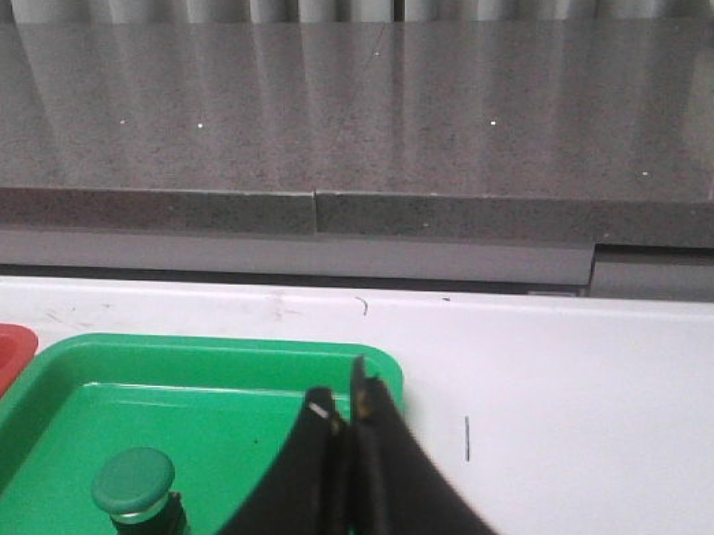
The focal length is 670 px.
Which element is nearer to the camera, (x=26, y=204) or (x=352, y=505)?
(x=352, y=505)

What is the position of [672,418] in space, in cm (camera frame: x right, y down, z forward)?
(20.6, 9.8, 45.3)

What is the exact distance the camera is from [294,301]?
58.0 centimetres

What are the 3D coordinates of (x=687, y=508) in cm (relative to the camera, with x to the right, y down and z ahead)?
(18.6, 13.6, 39.3)

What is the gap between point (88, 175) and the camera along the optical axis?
0.59 m

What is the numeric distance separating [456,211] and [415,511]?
18.63 inches

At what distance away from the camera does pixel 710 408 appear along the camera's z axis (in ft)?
1.51

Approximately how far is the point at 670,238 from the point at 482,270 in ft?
0.48

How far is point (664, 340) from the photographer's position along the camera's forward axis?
52.4cm

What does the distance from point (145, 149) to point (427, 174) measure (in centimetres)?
27.2

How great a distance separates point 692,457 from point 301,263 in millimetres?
328

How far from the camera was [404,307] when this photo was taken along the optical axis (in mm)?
568

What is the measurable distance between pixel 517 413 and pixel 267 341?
0.18m

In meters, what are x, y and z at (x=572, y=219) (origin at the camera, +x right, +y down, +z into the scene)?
(0.168, -0.037, 0.532)

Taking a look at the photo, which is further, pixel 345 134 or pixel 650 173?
pixel 345 134

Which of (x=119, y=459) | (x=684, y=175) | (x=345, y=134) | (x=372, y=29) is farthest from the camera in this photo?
(x=372, y=29)

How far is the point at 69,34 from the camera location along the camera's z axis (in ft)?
3.49

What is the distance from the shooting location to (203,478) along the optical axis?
414 mm

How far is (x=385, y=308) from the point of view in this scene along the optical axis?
567mm

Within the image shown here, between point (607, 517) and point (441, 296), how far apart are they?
0.766ft

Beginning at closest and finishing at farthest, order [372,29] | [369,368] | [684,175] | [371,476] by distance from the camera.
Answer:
[371,476], [369,368], [684,175], [372,29]

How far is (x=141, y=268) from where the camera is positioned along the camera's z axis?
0.62m

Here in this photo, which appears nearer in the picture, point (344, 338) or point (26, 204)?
point (344, 338)
